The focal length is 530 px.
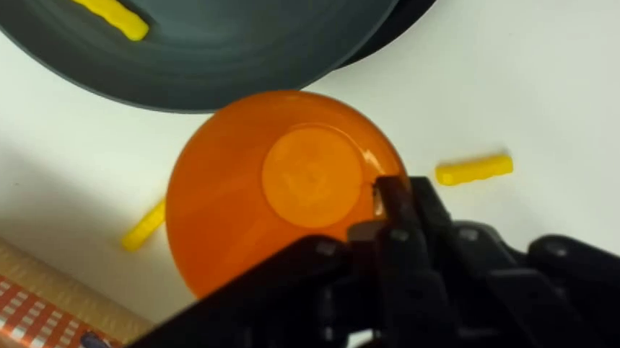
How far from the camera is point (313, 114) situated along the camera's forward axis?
0.570ft

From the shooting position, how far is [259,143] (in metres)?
0.177

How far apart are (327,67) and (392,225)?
6.39 inches

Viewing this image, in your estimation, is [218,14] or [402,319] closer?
[402,319]

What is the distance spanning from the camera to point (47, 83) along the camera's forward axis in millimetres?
320

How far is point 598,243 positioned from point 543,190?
0.064 metres

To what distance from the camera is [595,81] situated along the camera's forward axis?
0.363 m

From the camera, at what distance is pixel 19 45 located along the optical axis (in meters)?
0.252

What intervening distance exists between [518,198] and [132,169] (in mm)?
267

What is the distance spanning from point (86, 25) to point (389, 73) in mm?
185

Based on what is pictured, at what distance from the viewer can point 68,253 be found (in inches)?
13.85

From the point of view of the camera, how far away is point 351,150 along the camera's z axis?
0.179 metres

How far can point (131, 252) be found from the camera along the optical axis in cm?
35.8

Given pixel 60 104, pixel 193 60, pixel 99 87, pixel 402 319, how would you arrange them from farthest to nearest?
1. pixel 60 104
2. pixel 193 60
3. pixel 99 87
4. pixel 402 319

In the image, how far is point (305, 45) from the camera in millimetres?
295

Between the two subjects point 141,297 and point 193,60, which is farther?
point 141,297

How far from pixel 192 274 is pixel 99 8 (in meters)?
0.173

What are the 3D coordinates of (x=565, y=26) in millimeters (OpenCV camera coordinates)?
(170, -99, 350)

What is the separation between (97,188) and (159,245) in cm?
5.6

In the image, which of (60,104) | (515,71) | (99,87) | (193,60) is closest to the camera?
(99,87)

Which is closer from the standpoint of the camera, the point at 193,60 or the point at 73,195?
the point at 193,60

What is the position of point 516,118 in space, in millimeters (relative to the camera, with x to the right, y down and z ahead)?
(141, -38, 364)

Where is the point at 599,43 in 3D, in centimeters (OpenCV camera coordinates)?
(19.5, -8.8, 35.6)
